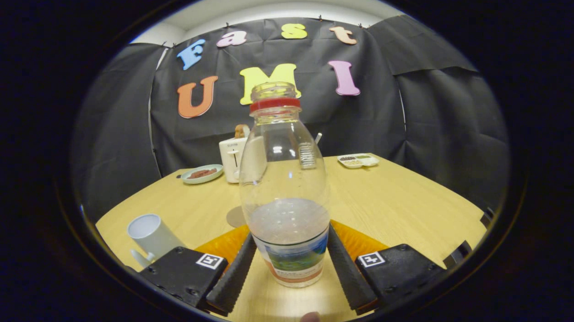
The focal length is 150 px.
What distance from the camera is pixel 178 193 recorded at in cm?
43.1

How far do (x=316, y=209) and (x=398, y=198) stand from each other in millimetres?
319

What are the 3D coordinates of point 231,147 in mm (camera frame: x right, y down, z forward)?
(-181, -52, 464)

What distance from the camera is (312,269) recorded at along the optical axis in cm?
10.2

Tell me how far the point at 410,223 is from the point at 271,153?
11.92 inches

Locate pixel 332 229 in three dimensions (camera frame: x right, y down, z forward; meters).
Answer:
(0.041, 0.071, 0.119)

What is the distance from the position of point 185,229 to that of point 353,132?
0.901 meters

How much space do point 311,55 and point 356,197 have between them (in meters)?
0.957

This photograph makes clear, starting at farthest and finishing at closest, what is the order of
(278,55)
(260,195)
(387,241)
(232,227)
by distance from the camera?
(278,55)
(232,227)
(387,241)
(260,195)

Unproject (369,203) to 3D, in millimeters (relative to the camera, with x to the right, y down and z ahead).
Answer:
(188, 110, 292)

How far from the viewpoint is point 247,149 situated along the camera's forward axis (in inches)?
3.93

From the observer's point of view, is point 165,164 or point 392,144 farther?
point 165,164

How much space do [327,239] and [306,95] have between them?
0.827m

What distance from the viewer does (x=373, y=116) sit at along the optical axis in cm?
76.4

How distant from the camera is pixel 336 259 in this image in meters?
0.086

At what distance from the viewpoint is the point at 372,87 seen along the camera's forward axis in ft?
2.374

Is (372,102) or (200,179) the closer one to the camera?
(200,179)

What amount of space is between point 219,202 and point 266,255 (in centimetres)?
31.4

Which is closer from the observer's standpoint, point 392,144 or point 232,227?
point 232,227

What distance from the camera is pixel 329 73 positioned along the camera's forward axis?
0.728 meters

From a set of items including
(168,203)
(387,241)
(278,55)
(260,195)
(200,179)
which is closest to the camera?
(260,195)

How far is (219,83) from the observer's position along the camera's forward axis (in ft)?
2.536

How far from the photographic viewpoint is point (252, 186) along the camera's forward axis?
95 millimetres
